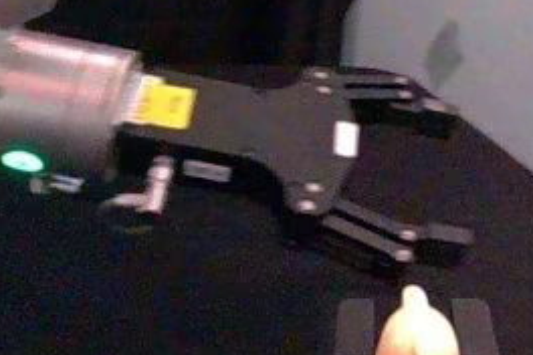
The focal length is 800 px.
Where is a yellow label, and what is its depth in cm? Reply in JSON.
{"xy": [166, 103], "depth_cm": 33.3}
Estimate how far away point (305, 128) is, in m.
0.342
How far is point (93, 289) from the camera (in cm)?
43.4
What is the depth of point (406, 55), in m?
0.888
